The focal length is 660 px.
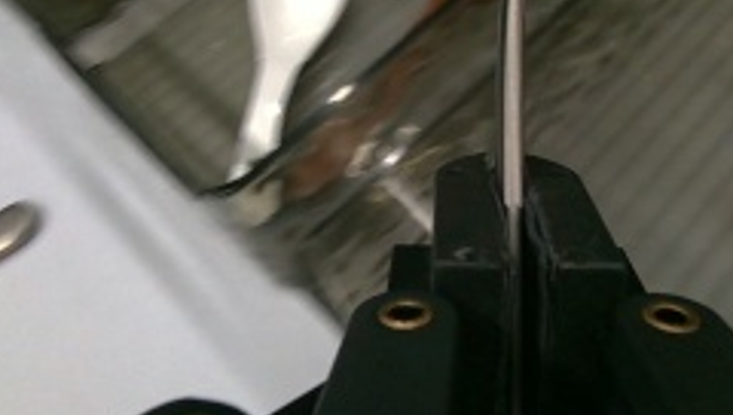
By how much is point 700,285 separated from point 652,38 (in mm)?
104

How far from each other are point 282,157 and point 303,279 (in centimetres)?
6.9

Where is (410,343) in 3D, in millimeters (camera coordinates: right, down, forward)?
(5, 13, 66)

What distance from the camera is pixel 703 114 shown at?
0.788ft

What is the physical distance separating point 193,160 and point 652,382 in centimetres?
23.6

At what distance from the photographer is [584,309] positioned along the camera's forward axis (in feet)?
0.240

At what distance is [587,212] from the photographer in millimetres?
83

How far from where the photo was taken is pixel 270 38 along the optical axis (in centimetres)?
27.4

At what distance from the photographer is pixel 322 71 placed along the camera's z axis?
280 mm

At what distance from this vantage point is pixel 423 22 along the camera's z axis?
0.620ft

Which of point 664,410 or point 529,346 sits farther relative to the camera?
point 529,346

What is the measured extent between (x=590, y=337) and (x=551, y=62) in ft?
0.545

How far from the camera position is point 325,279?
0.785 feet

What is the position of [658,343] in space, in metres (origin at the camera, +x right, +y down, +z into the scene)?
(0.029, 0.013, 0.064)

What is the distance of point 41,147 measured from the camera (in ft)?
0.951

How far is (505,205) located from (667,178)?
169 millimetres

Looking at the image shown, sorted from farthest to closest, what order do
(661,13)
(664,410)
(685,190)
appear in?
(661,13), (685,190), (664,410)

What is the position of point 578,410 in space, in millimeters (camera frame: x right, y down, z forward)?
(25, 24, 77)

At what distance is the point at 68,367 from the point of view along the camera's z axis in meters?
0.243

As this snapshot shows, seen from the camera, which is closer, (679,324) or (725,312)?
(679,324)

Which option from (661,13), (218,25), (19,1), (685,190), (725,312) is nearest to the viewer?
(725,312)

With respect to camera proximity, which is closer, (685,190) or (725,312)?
(725,312)

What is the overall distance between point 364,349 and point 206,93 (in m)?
0.240
